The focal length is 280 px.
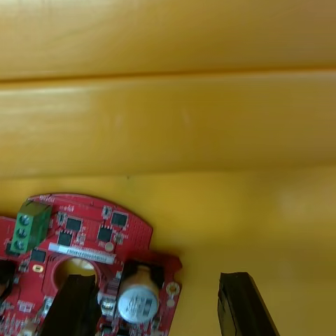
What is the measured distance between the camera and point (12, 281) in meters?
0.118

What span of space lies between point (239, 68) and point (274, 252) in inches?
3.17

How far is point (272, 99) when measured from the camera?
0.334 feet

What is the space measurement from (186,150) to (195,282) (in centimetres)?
6.4

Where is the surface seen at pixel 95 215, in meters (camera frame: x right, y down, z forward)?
(-0.030, 0.020, 0.115)

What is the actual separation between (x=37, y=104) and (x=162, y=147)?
0.049 m

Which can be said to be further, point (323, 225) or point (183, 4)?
point (323, 225)

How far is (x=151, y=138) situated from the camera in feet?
0.348

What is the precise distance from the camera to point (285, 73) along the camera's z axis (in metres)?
0.099

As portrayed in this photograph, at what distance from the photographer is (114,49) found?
96 millimetres

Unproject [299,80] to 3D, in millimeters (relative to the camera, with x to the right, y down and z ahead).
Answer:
(48, -32, 100)

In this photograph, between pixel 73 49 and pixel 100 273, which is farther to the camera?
pixel 100 273

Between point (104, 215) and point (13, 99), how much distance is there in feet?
0.187

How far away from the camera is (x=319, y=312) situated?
13.6cm

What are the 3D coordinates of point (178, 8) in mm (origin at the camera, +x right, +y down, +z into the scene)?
(4, -55, 92)

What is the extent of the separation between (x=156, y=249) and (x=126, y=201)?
0.026 meters

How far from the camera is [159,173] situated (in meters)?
0.111

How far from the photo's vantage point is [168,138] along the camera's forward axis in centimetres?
10.6

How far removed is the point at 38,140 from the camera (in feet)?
0.344

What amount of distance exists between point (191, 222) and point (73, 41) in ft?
0.278

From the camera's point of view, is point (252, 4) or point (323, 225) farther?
point (323, 225)
